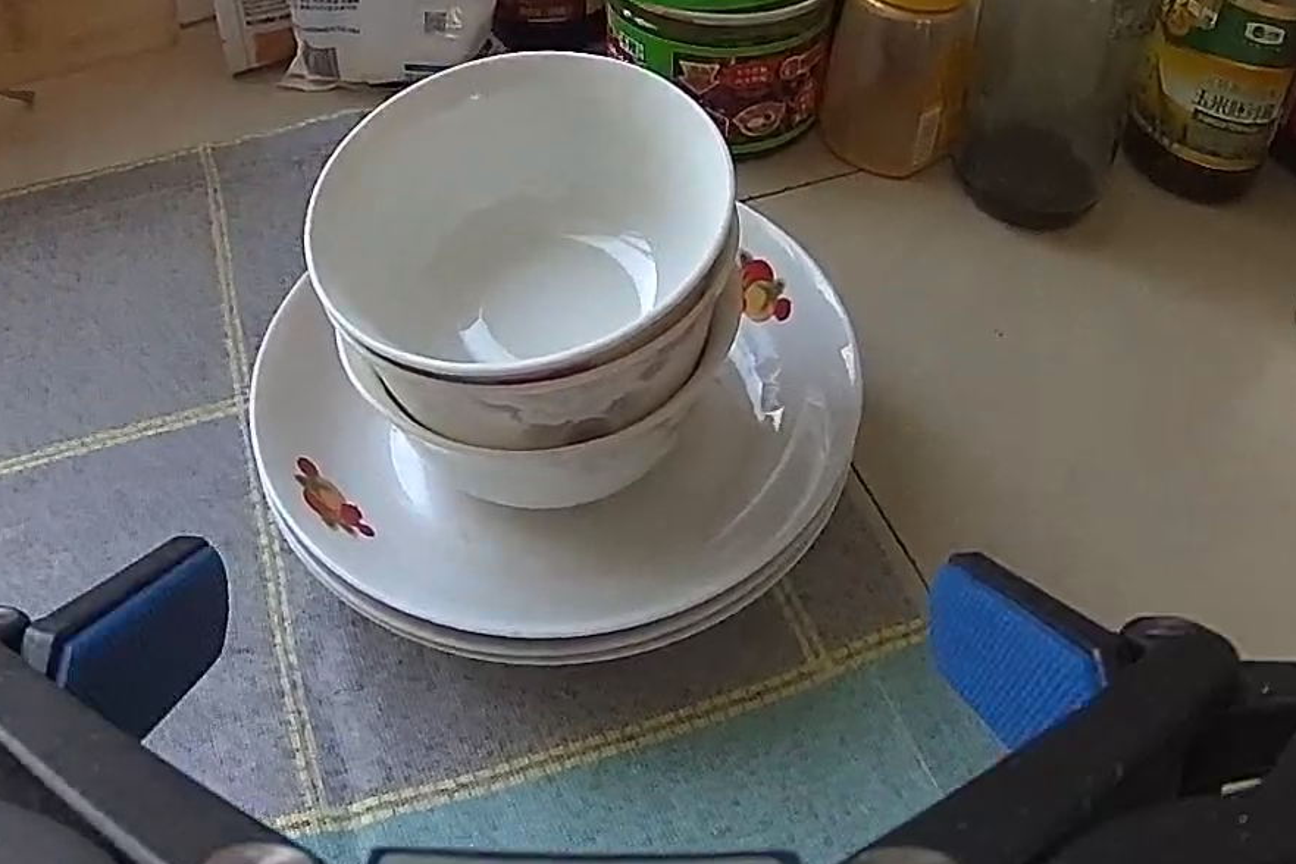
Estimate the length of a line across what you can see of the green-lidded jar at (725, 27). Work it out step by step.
Real size ≈ 9.0 cm
Endpoints: (609, 27), (830, 27)
Size in pixels = 830 - 609 = 221 px
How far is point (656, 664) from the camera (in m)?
0.295
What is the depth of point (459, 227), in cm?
30.1
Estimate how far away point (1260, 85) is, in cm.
38.2
